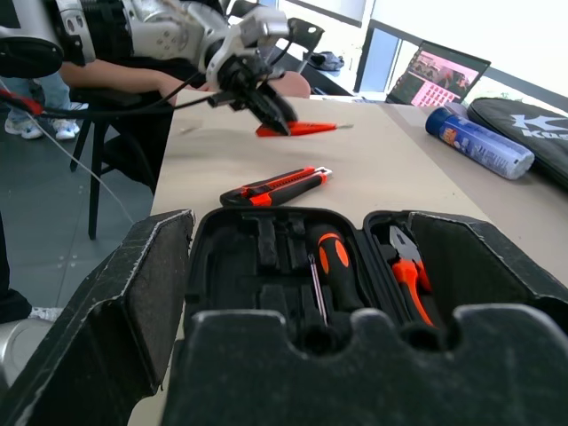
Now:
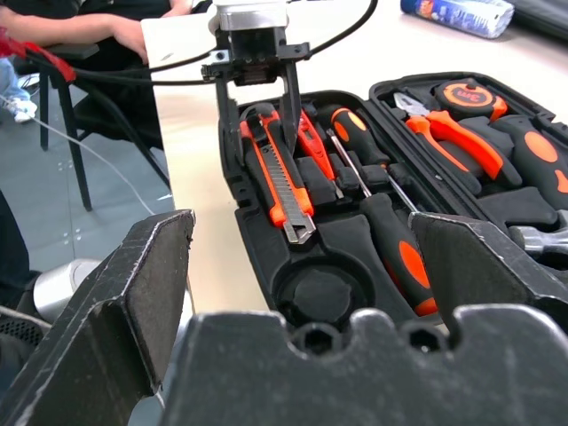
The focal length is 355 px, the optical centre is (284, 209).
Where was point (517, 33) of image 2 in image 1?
[537, 179]
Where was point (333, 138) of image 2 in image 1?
[312, 266]
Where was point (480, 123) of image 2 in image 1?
hidden
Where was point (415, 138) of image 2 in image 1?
[397, 287]
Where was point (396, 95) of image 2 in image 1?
[392, 228]
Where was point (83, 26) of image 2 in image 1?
[134, 77]
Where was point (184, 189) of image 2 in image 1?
hidden
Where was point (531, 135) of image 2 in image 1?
hidden
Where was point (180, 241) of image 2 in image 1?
on the gripper
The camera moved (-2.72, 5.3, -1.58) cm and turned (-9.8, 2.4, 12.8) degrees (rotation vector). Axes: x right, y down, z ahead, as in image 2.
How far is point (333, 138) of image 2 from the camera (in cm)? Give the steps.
Same point in image 1: (312, 266)
Lens distortion: small
Corrected for the turn = (312, 266) rotated by (9.8, -2.4, -12.8) degrees = (302, 199)
Disparity in y = 199 - 138 = 61 px
Pixels from centre = 199 - 209 = -10 px
Depth = (focal length * move down - pixels from centre * move ahead) / disparity = (355 * 5.3 - (-10) * (-1.58)) / 61 = (1881.5 - 15.8) / 61 = 1865.7 / 61 = 30.6 cm
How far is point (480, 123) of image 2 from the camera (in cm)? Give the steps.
Same point in image 1: hidden, so can't triangulate
Estimated depth ≈ 30.5 cm
